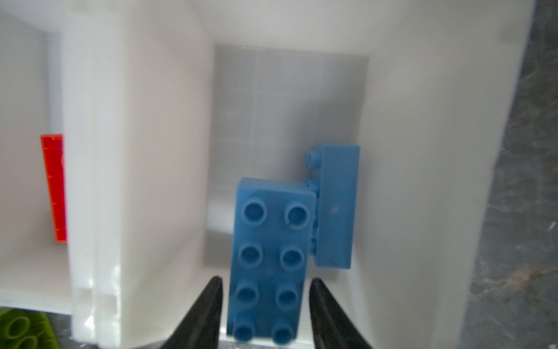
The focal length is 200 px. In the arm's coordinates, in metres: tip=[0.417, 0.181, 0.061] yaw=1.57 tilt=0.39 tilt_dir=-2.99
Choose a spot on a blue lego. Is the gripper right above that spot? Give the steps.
Blue lego: pixel (332, 161)
Where the gripper would land: (271, 286)
Gap right in the image ≈ 0.030 m
Gap up in the image ≈ 0.057 m
Image right, in the arm's axes = (cos(yaw), sin(yaw)) = (cos(1.57), sin(1.57)) = (0.001, 1.000)
Image up, in the arm's axes = (-sin(yaw), cos(yaw)) = (-1.000, 0.001)
Move = gap right × image right + gap up × image up = 0.030 × (0.001, 1.000) + 0.057 × (-1.000, 0.001) = (-0.057, 0.030) m
Goal = tip + move = (0.417, 0.181) + (-0.057, 0.030) = (0.360, 0.211) m
Length of the move = √((-0.057)² + 0.030²) = 0.064 m
Lined up (within 0.02 m)? 0.064 ≥ 0.02, so no
